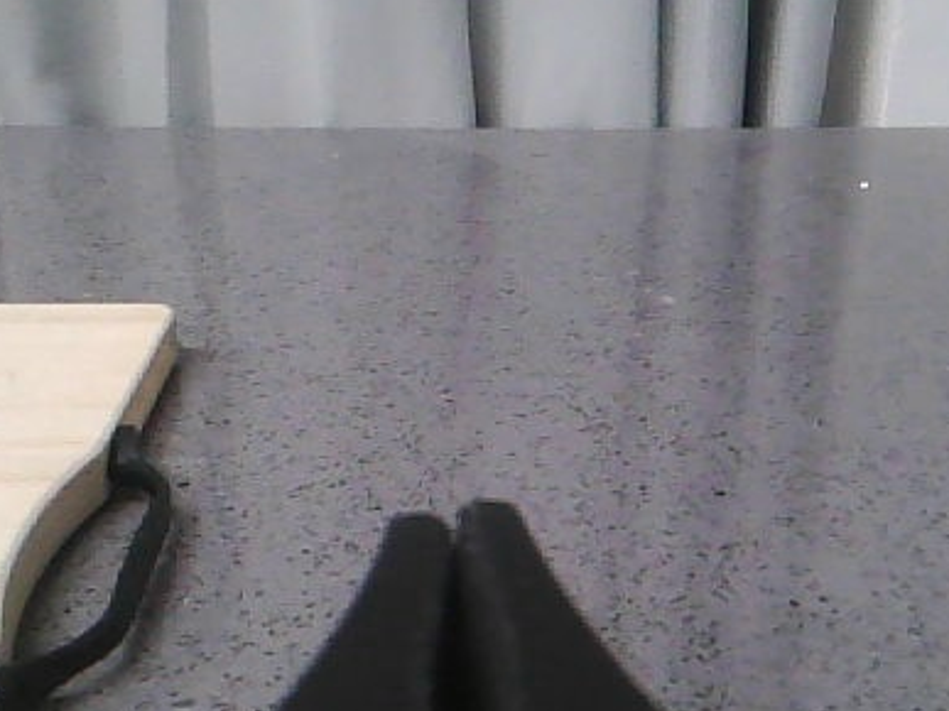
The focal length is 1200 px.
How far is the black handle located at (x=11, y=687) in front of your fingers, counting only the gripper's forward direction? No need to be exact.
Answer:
0.09 metres
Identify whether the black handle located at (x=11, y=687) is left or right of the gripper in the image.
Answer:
left
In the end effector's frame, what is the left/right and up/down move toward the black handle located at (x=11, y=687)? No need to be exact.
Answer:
left by 0.09 metres, then down by 0.09 metres
